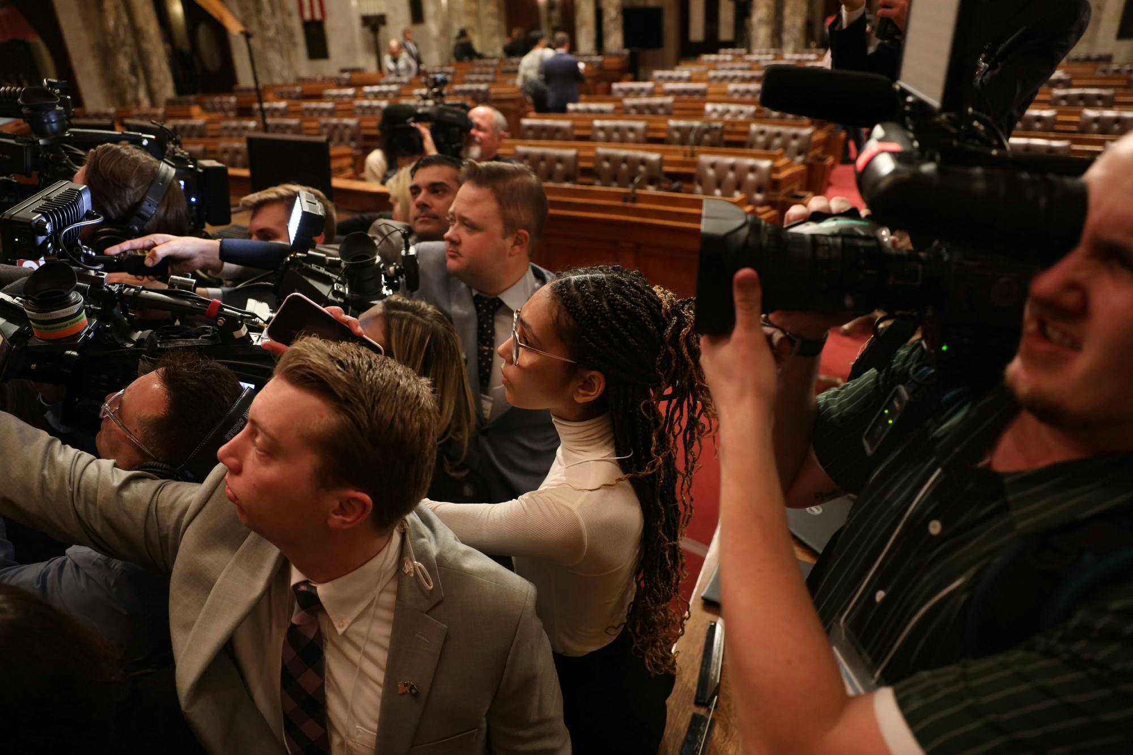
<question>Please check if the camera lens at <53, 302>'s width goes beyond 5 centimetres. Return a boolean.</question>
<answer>True</answer>
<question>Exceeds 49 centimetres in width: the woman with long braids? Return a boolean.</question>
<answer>False</answer>
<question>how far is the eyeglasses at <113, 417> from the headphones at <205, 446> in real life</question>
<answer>About 14.4 centimetres.</answer>
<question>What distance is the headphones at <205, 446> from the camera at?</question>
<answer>About 116.3 centimetres.</answer>
